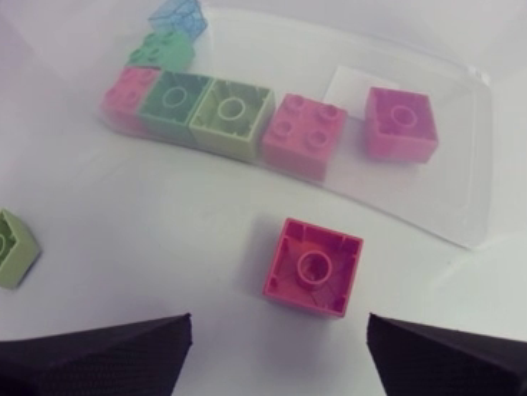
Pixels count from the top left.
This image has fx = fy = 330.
need width of the magenta brick located at (301, 139)
Answer in cm.
3.2 cm.

Guess how far the pink duplo brick located at (317, 254) is from the lens. Answer in cm.
13.0 cm.

Estimate the camera's range to the magenta brick located at (301, 139). Answer in cm.
14.4 cm.

